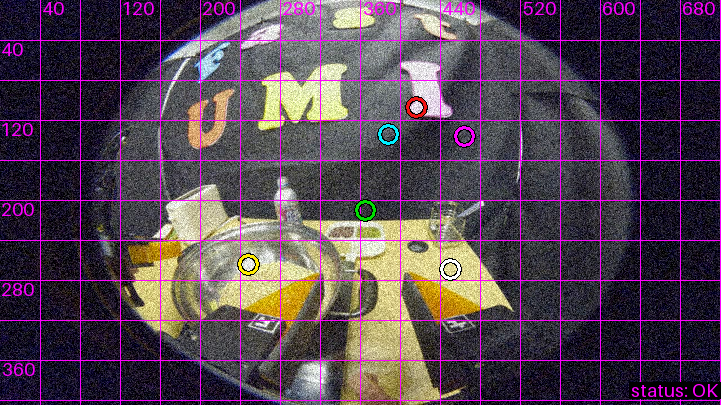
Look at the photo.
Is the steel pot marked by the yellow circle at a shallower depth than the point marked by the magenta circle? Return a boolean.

true

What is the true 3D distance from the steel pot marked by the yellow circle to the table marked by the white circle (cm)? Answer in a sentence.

In the real scene, the steel pot marked by the yellow circle and the table marked by the white circle are separated by 41.4 cm, point to point.

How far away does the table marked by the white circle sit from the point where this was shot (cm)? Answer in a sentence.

The distance from the camera to the table marked by the white circle is 34.0 cm.

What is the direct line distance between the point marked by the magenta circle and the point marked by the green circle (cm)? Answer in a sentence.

Measured in 3D, the distance from the point marked by the magenta circle to the point marked by the green circle is 51.5 cm.

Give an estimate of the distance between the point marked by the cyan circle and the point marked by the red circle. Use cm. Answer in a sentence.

The distance of the point marked by the cyan circle from the point marked by the red circle is about 16.1 cm.

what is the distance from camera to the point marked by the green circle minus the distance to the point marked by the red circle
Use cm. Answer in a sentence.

Measured from the camera, the point marked by the green circle sits behind the point marked by the red circle by 16.7 cm.

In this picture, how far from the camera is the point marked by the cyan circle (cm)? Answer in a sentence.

The camera sees the point marked by the cyan circle at a depth of 59.0 cm.

